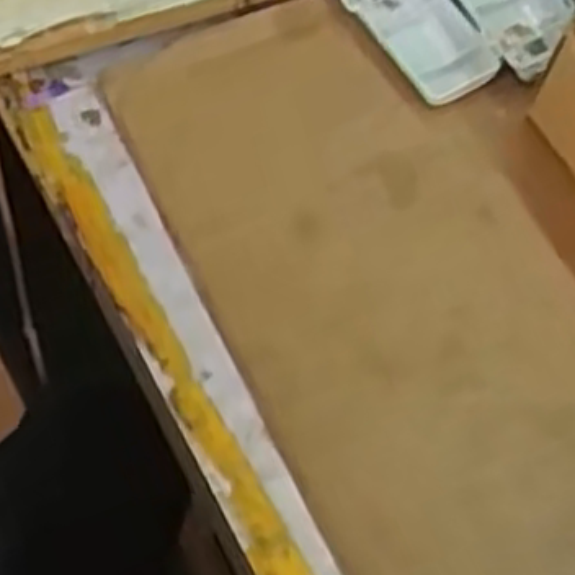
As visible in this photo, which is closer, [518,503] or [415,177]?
[518,503]

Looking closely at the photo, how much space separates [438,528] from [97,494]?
26.4 cm

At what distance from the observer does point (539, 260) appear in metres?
0.501

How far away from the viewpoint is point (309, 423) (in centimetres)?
45.5

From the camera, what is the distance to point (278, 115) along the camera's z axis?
1.696 feet

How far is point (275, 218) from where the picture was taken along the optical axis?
0.498 m

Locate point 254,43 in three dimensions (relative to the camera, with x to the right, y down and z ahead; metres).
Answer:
(-0.017, -0.125, 0.539)

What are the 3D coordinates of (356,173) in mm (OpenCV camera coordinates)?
(33, -55, 509)

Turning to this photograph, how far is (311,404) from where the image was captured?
0.459 m

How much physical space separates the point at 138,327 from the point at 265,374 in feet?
0.196

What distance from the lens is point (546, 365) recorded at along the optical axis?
1.557 ft

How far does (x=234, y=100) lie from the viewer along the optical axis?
0.523 metres

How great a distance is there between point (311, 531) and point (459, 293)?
131 millimetres

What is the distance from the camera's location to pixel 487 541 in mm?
434

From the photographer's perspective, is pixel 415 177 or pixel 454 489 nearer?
pixel 454 489

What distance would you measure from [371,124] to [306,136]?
0.033m

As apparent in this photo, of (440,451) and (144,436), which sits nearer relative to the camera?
(440,451)

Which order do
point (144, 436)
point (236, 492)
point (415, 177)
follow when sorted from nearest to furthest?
point (236, 492) → point (415, 177) → point (144, 436)

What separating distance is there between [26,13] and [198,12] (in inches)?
3.38

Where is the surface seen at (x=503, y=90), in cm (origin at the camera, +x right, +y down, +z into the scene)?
(10.9, -9.9, 53.4)

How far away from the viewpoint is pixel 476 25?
53.6 centimetres

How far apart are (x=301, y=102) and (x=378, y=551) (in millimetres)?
219

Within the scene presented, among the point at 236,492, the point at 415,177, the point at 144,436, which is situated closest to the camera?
the point at 236,492
